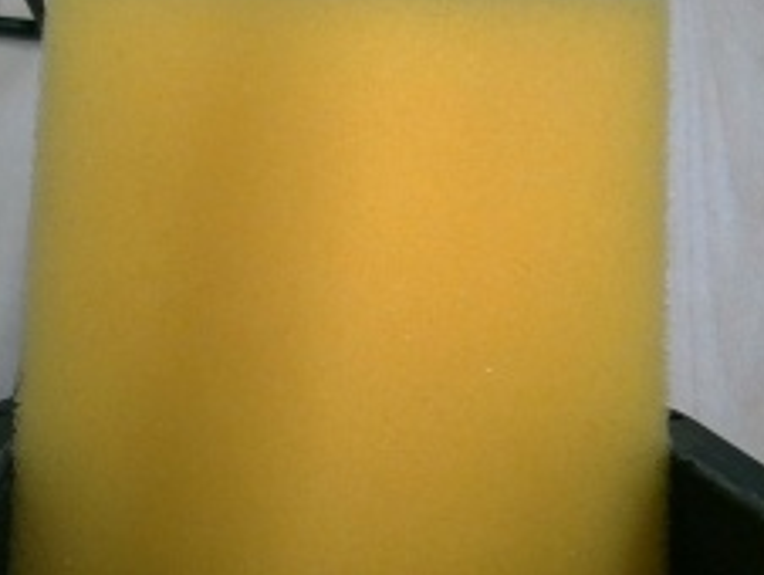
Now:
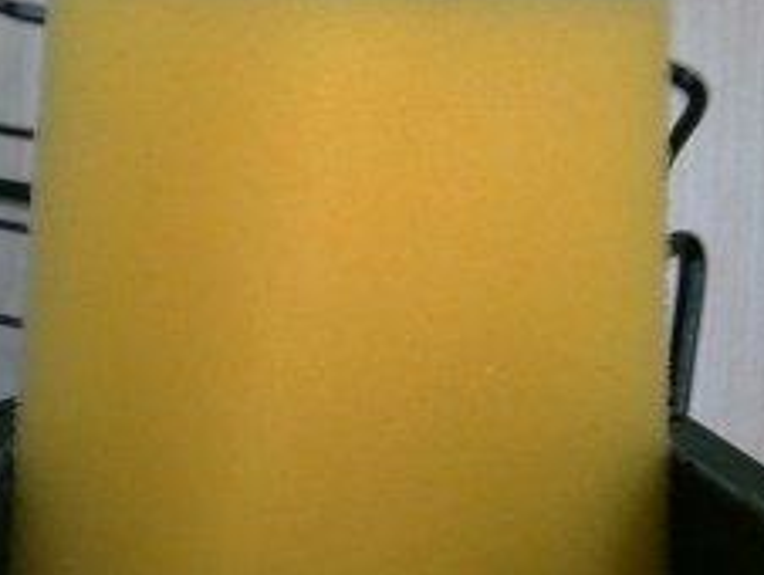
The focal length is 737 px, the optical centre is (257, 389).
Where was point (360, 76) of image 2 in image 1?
moved
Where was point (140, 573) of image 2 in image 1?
moved
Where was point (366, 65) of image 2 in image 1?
moved
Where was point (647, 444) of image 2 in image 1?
on the gripper
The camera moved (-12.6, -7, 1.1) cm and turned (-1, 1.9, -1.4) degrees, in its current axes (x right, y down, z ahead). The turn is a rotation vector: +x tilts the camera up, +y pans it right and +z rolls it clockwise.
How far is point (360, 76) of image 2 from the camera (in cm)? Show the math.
In image 1: it moved, so can't triangulate
Depth by eye: about 6.9 cm
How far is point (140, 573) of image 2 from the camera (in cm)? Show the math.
In image 1: it moved, so can't triangulate
Depth by eye: about 7.1 cm
